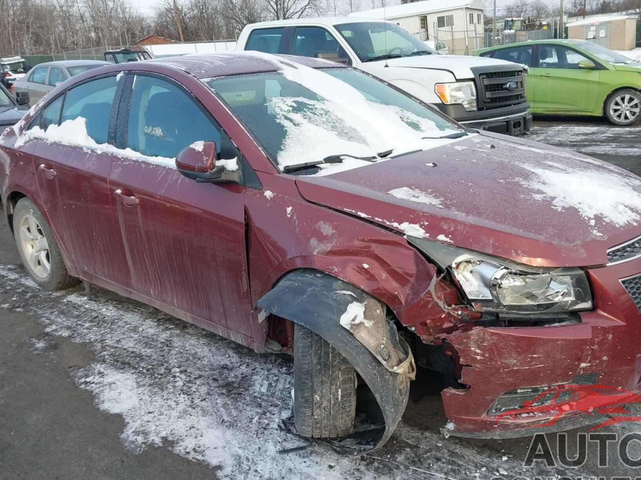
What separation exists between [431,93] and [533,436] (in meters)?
5.86

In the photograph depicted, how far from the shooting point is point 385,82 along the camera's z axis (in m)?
4.39

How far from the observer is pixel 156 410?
311cm

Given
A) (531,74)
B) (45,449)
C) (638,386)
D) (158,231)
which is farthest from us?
(531,74)

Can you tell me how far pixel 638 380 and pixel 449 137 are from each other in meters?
1.91

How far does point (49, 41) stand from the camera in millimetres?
72100

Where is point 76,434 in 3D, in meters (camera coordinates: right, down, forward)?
(-1.22, 0.97, 2.96)

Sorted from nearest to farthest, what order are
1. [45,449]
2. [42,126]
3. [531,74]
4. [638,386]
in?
[638,386]
[45,449]
[42,126]
[531,74]

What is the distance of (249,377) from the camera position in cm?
335

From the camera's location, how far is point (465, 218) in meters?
2.38

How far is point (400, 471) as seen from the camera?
8.31ft

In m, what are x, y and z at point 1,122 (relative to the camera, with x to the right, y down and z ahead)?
(-4.17, -1.54, 7.77)

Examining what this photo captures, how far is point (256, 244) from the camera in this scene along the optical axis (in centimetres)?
286

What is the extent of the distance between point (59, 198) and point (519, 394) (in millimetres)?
3343

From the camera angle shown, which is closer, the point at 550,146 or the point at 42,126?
the point at 550,146

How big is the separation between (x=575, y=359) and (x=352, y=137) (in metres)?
1.68

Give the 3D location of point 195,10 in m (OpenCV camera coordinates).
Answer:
(-13.63, -25.17, 64.48)

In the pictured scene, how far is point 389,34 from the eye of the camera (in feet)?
29.1

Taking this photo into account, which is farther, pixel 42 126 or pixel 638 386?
pixel 42 126

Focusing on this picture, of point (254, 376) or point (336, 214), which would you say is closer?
point (336, 214)

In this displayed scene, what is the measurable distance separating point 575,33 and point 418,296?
3902 centimetres

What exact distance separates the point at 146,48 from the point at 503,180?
43.4m

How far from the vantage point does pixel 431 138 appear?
3.63m
